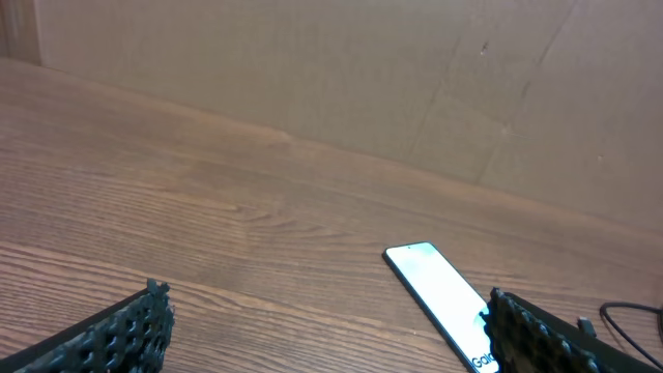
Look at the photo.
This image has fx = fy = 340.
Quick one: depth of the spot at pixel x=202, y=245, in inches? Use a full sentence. The range from the camera to the spot at pixel x=202, y=245 is 13.0in.
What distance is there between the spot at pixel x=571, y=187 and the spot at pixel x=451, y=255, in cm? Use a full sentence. A straight line from the spot at pixel x=571, y=187 to the spot at pixel x=451, y=255 would be 39.2cm long.
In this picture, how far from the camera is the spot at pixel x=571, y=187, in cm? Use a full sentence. Along the camera's viewing axis, the spot at pixel x=571, y=187 is 64.6cm out.
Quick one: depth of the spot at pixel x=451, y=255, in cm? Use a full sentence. Seen from the camera, the spot at pixel x=451, y=255 lies at a depth of 42.6cm.
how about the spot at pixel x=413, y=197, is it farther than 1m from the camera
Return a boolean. false
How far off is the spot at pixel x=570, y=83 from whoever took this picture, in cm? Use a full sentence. The camera is separated from the spot at pixel x=570, y=83 by 55.8cm.
